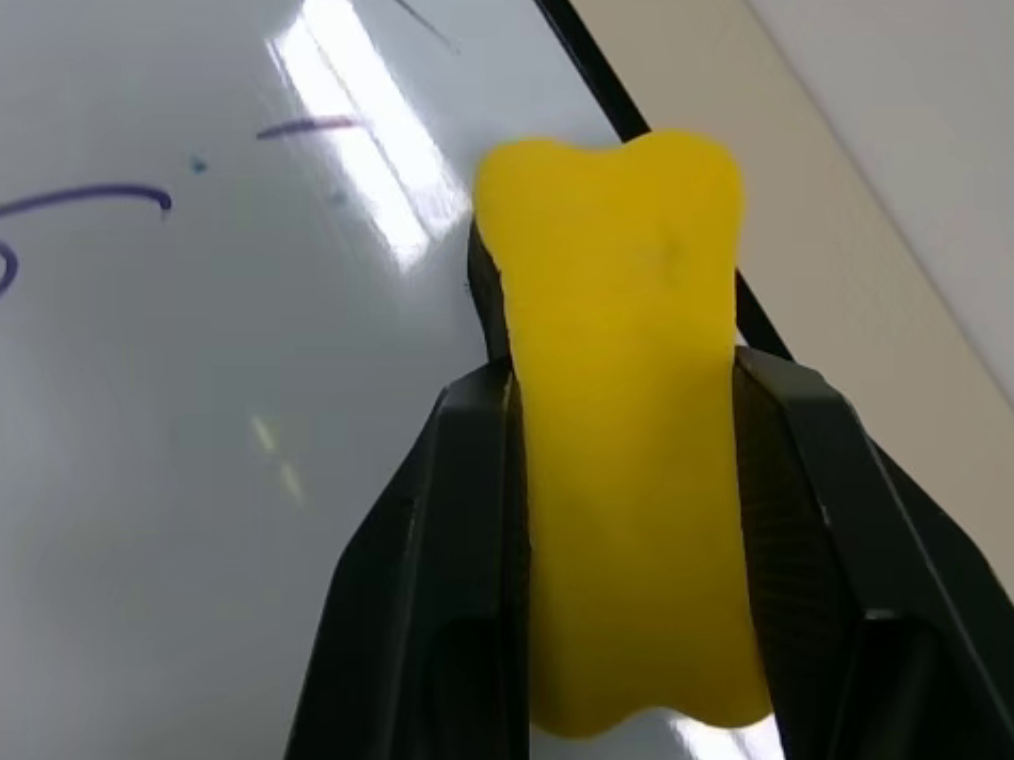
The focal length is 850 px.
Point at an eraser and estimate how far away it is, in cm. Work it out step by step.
Position in the image: (613, 259)
Edge pixels: (605, 149), (639, 712)
Span in the image = √((639 − 605)² + (712 − 149)²) = 564 px
Real span ≈ 6.2 cm
Distance from the camera = focal length × real span ÷ span in the image = 850 × 6.2 ÷ 564 = 9.3 cm
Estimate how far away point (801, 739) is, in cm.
7.1
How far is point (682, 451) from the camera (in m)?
0.091
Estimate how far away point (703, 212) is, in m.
0.101
